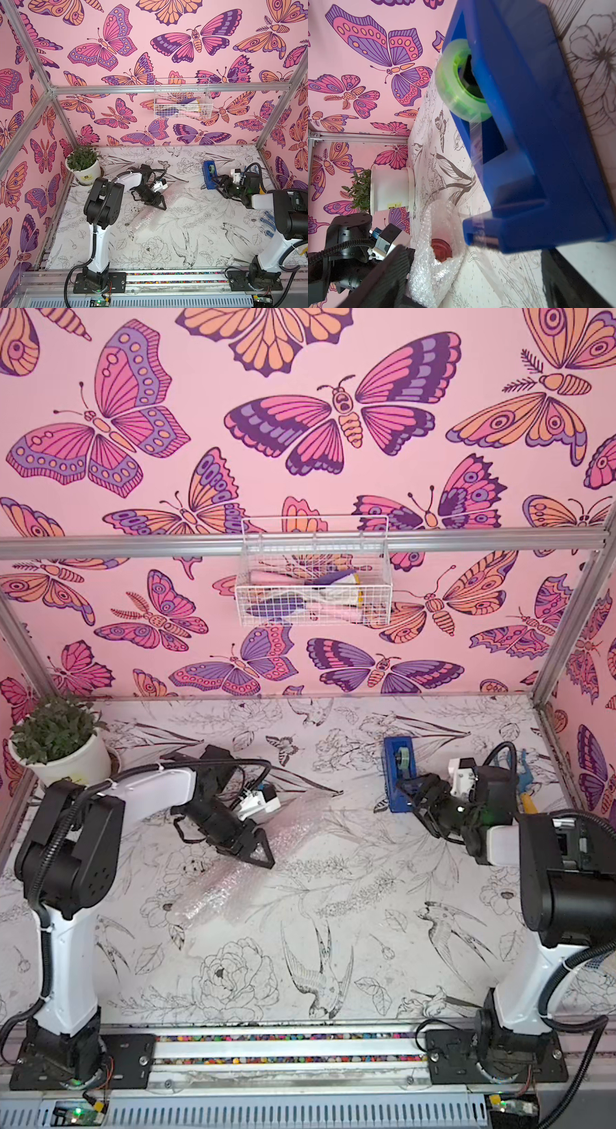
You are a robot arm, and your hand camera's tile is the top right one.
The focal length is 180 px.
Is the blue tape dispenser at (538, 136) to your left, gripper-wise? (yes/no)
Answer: No.
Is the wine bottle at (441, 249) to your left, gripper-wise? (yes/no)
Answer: Yes.
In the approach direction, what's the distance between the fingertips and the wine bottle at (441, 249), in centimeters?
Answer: 10.7 centimeters along the approach axis.
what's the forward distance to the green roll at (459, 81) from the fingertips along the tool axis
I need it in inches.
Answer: 1.7 inches along the approach axis.
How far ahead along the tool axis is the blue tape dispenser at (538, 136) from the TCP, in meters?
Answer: Approximately 0.020 meters.
